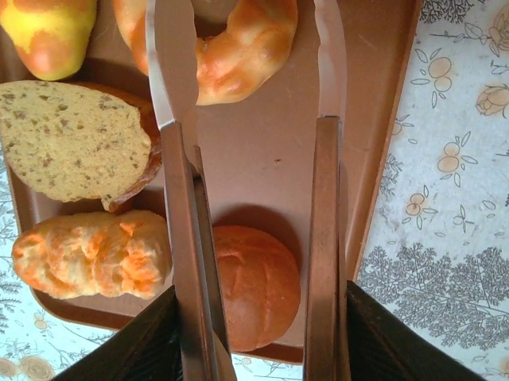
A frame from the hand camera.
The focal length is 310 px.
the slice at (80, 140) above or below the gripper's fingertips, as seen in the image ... Above.
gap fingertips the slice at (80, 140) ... 0.171 m.
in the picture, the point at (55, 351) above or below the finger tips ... Below.
